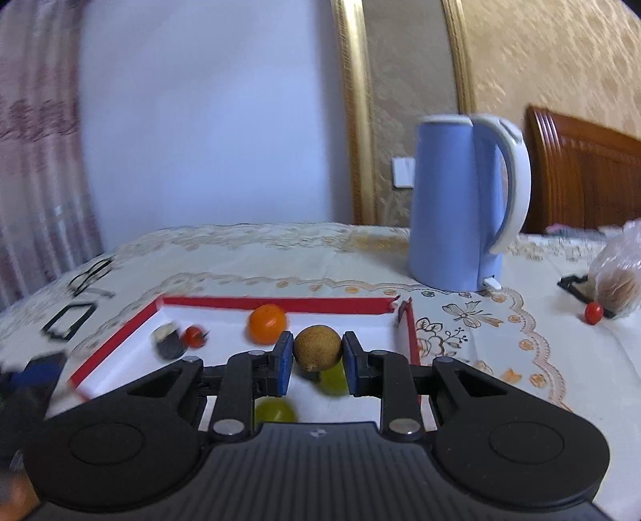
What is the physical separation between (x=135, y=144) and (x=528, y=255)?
1.382m

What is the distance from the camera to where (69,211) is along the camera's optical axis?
3.406ft

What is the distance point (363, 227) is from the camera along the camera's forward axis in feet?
2.256

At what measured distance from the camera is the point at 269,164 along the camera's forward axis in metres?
1.002

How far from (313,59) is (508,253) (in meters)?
0.855

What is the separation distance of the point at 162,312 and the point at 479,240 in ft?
1.426

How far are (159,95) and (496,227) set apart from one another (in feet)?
4.024

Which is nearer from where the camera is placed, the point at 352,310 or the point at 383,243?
the point at 352,310

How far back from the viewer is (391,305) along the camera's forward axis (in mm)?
315

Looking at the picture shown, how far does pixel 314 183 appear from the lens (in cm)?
101.2

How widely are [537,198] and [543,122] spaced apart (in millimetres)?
269

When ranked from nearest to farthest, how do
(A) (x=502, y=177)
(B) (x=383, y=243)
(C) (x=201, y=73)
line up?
(A) (x=502, y=177) < (B) (x=383, y=243) < (C) (x=201, y=73)

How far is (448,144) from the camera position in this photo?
32.4 centimetres

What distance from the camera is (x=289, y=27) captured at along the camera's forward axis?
0.797m

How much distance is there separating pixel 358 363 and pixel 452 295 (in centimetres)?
31.9

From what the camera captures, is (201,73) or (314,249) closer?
(314,249)

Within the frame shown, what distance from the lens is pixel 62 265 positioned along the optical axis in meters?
1.020

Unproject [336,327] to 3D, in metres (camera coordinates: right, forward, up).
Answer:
(0.021, 0.328, -0.066)

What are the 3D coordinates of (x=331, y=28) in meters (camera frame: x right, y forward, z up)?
(0.047, 0.783, 0.819)

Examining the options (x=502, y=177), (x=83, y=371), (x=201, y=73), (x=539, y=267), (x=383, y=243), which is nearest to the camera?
(x=83, y=371)

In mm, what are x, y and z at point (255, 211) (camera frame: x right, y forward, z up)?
(-225, 1072, 207)

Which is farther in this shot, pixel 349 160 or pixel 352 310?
pixel 349 160

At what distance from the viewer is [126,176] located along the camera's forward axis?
107.5 centimetres
